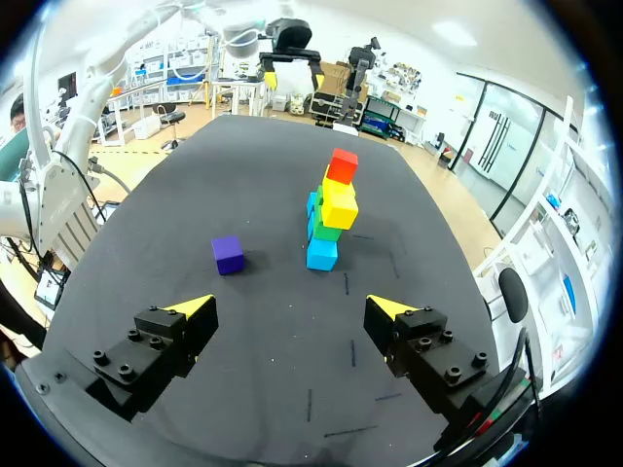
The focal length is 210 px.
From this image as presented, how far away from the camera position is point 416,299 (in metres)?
0.240

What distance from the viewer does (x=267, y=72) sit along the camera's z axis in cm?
31.5

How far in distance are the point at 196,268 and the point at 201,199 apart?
0.130 m

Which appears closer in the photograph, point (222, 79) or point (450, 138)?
point (222, 79)

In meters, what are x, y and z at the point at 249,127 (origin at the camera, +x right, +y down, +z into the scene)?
(-0.148, -0.300, 0.561)

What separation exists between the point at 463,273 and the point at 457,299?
0.245 feet

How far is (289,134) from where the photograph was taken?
56.7 centimetres

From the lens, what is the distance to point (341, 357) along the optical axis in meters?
0.176

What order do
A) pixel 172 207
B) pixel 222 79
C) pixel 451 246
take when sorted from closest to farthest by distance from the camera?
pixel 172 207 < pixel 451 246 < pixel 222 79

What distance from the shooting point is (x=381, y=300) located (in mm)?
92

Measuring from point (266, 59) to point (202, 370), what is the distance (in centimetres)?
51.1

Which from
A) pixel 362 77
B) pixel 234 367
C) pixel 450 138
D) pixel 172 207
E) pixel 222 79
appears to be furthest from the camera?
pixel 450 138

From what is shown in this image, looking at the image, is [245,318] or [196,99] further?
[196,99]

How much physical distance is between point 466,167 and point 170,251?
5.553 m

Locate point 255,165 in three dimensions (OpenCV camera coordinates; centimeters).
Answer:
(-8.8, -12.5, 40.2)

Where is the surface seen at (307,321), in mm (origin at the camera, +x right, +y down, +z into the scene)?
(9, 100, 201)

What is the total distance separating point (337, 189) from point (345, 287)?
11.8 cm

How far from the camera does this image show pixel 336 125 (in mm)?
2387

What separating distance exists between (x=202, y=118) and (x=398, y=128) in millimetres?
3762

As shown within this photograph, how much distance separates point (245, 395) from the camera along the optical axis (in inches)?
5.26

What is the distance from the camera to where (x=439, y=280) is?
269 millimetres

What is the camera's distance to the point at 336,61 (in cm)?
301.0
